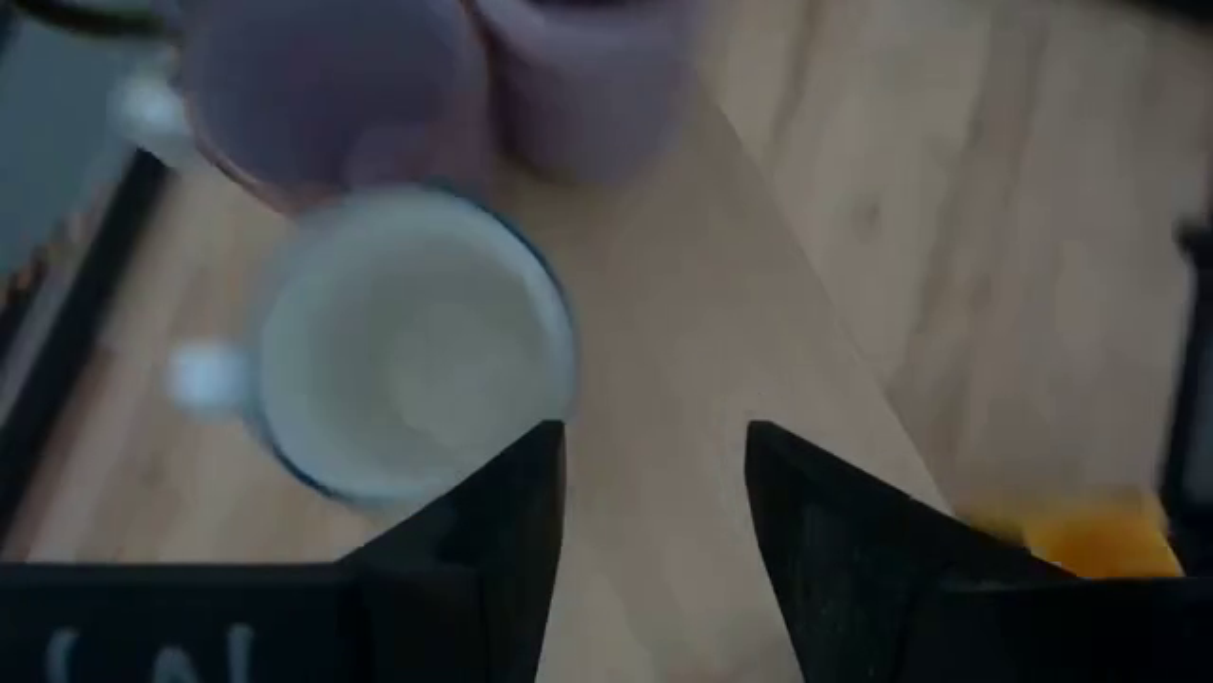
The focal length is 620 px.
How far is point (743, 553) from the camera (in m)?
0.27
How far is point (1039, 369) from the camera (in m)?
0.44
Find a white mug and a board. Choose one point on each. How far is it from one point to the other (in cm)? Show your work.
White mug: at (412, 367), depth ~ 15.9 cm
Board: at (721, 342), depth ~ 27.8 cm
Gap across the image ~ 10.2 cm
Depth gap = 27.8 - 15.9 = 11.9 cm
Distance = sqrt(gap across the image**2 + depth gap**2) = sqrt(10.2**2 + 11.9**2) = 15.7 cm
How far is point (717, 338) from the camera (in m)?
0.28
